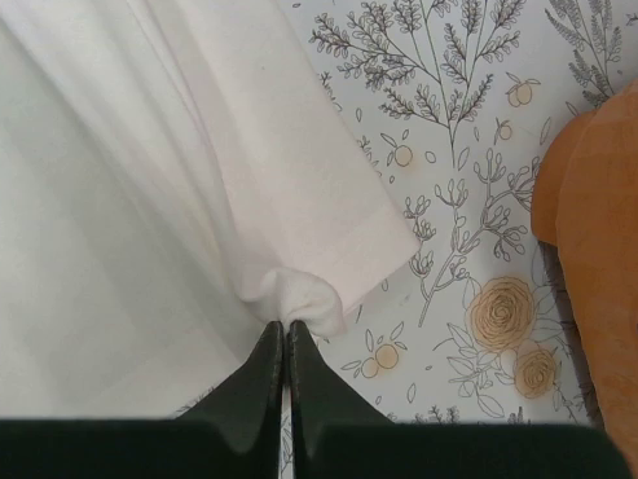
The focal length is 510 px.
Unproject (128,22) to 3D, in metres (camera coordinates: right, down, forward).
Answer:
(-0.068, -0.077, 0.180)

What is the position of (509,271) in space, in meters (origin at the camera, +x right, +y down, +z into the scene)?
(0.095, 0.016, 0.258)

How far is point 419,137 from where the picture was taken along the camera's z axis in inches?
9.29

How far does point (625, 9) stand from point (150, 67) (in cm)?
23.3

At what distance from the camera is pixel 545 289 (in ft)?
0.874

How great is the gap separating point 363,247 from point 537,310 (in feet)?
0.382

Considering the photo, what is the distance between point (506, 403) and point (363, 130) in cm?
16.0

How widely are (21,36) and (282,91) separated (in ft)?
0.318

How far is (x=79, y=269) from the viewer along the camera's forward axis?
0.196m

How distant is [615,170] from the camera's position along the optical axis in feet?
0.663

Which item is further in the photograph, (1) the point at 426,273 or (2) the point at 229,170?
(1) the point at 426,273

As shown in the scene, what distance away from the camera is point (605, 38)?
10.31 inches

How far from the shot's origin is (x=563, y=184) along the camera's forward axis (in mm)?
227

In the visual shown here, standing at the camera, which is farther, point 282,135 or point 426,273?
point 426,273

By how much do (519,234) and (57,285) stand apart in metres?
0.214

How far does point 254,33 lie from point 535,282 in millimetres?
181

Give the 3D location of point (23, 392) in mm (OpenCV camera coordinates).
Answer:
(-118, 61, 193)

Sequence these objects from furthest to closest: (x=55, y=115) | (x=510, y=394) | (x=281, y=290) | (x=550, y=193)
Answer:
(x=510, y=394), (x=550, y=193), (x=55, y=115), (x=281, y=290)

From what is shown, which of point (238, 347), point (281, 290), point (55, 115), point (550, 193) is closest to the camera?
point (281, 290)

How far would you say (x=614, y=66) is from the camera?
0.871ft

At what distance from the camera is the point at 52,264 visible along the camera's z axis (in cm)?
19.3

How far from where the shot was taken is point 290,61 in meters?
0.208

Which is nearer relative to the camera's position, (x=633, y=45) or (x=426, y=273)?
(x=426, y=273)
